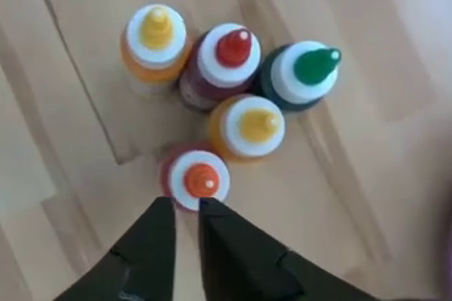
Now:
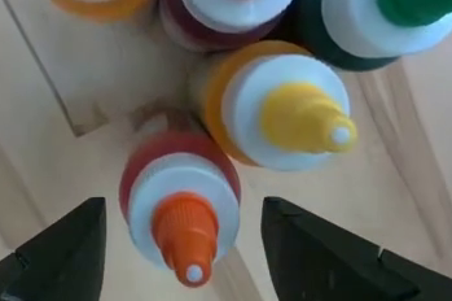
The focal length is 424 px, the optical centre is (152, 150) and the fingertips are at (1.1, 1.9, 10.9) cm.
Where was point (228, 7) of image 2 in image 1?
[224, 72]
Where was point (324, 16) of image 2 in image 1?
[272, 80]
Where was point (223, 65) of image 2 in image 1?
[220, 108]
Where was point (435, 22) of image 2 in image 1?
[321, 83]
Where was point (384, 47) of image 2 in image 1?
[301, 96]
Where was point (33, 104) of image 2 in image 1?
[90, 141]
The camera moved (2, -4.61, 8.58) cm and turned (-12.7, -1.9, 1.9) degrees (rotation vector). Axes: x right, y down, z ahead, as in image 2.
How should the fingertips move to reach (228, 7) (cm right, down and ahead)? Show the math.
In image 1: (224, 72)
Lens distortion: small
Corrected for the turn = (224, 72) rotated by (12.7, 1.9, -1.9) degrees = (240, -35)
Shift in y = -35 − 7 = -42 px
Pixels from centre = -35 − 150 = -185 px
Depth = (focal length × move down − pixels from centre × move ahead) / shift = (424 × (-4.61) − (-185) × 8.58) / (-42) = (-1954.64 − (-1587.3)) / (-42) = -367.34 / (-42) = 8.7 cm
Right of the camera = (x − centre x) × depth / focal length = (228 − 152) × 8.7 / 424 = 1.6 cm
Down from the camera = (y − centre y) × depth / focal length = (7 − 150) × 8.7 / 424 = -2.9 cm
Offset = (right, down, depth) − fingertips = (1.6, -2.9, 8.7) − (1.1, 1.9, 10.9) = (0.5, -4.8, -2.2) cm
Between the fingers? no
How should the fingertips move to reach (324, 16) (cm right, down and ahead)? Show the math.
In image 1: (272, 80)
Lens distortion: small
Corrected for the turn = (272, 80) rotated by (12.7, 1.9, -1.9) degrees = (292, -28)
Shift in y = -28 − 16 = -44 px
Pixels from centre = -28 − 150 = -178 px
Depth = (focal length × move down − pixels from centre × move ahead) / shift = (424 × (-4.61) − (-178) × 8.58) / (-44) = (-1954.64 − (-1527.24)) / (-44) = -427.4 / (-44) = 9.7 cm
Right of the camera = (x − centre x) × depth / focal length = (324 − 152) × 9.7 / 424 = 3.9 cm
Down from the camera = (y − centre y) × depth / focal length = (16 − 150) × 9.7 / 424 = -3.1 cm
Offset = (right, down, depth) − fingertips = (3.9, -3.1, 9.7) − (1.1, 1.9, 10.9) = (2.8, -5.0, -1.2) cm
Between the fingers? no
